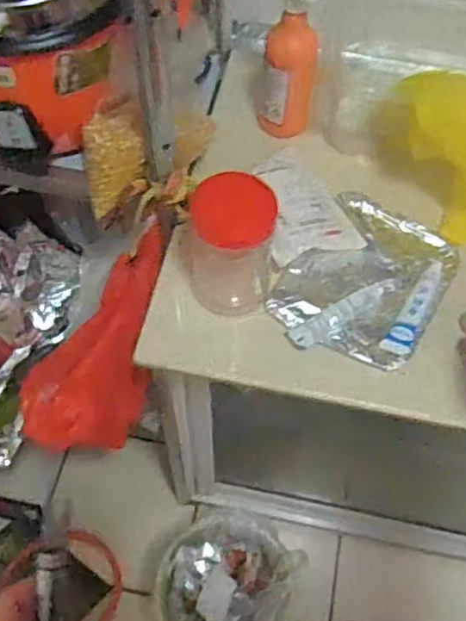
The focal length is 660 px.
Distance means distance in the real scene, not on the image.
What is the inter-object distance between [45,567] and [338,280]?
46.7cm

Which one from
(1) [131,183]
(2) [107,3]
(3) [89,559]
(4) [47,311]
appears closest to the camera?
(2) [107,3]

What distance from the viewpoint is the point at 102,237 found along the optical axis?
96.6 centimetres

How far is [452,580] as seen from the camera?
132.2cm

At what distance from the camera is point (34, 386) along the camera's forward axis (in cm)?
97.8

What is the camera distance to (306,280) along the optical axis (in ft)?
2.510

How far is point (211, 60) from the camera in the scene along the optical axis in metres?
0.895

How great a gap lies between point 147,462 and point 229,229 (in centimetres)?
86.0

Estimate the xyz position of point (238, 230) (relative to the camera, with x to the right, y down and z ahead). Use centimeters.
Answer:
(0.5, -8.0, 64.9)

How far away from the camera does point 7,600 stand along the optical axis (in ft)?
1.343

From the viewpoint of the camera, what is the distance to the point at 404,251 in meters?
0.788

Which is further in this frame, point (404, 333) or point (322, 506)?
point (322, 506)

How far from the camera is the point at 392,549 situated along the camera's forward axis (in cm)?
135.3

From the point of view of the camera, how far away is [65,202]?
0.943 meters

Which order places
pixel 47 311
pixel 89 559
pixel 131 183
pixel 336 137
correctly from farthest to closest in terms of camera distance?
pixel 89 559 → pixel 47 311 → pixel 336 137 → pixel 131 183

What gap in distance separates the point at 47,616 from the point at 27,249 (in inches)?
28.88

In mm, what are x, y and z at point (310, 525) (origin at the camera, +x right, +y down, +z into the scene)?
(160, 443, 1357)

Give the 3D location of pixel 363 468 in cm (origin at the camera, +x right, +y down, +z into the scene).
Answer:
(27.2, 32.6, 136.3)

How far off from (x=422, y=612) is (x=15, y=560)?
81.8 cm

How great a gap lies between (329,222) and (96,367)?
358mm

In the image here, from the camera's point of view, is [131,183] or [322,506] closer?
[131,183]

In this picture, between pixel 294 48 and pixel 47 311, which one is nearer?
pixel 294 48

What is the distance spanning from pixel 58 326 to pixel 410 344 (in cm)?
62.0
